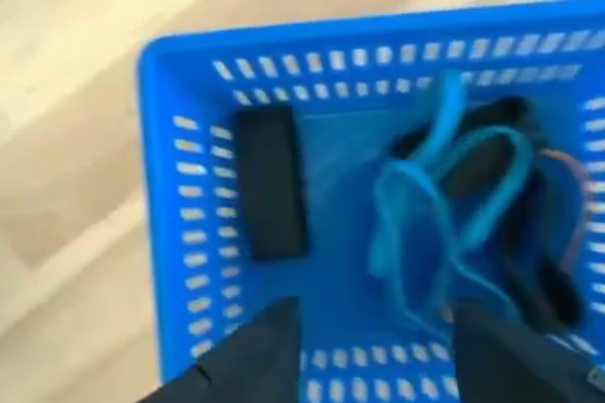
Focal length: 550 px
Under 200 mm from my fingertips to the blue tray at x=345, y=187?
Yes.
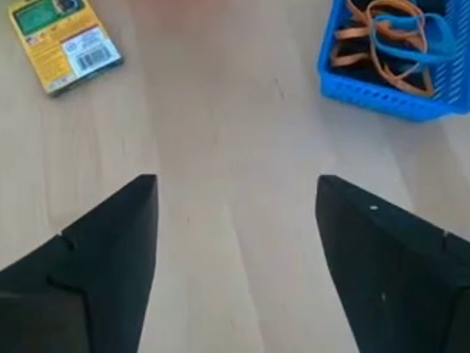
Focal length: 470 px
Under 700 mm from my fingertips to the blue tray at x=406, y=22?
Yes.
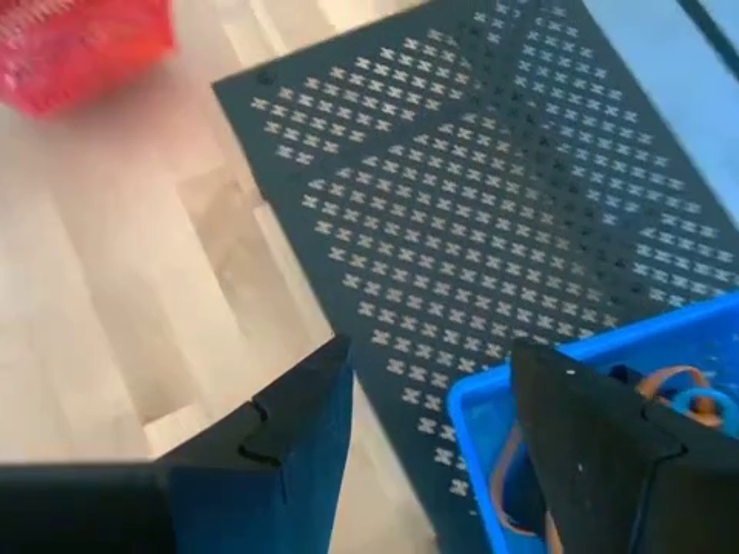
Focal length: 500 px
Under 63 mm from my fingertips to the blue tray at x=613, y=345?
No.
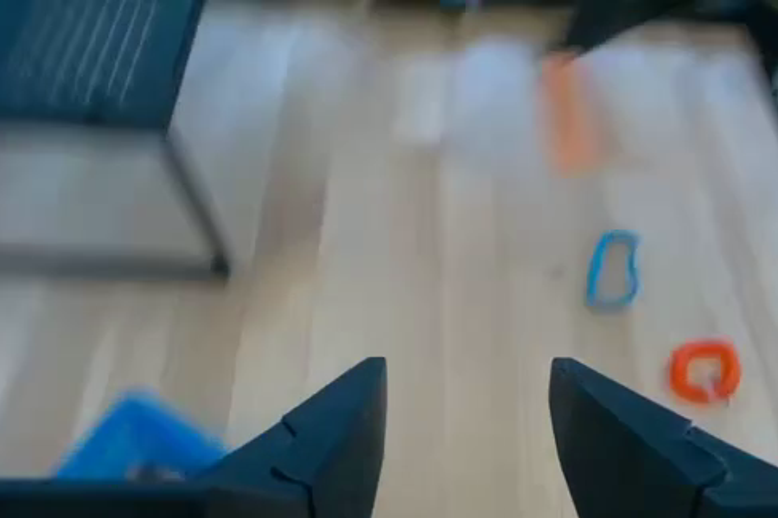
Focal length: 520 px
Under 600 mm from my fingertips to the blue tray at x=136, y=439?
Yes.
